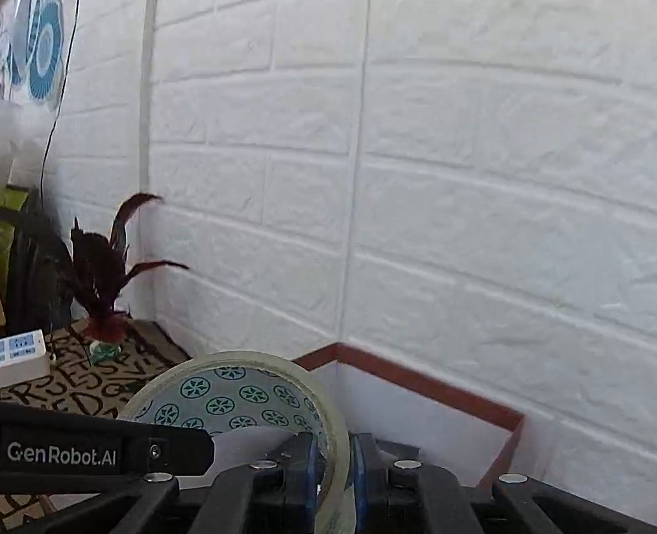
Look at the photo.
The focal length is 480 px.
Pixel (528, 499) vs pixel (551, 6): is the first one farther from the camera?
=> no
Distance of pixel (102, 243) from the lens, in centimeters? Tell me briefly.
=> 49.2 centimeters.
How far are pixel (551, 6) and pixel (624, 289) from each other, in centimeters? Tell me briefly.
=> Around 19.2 centimeters.
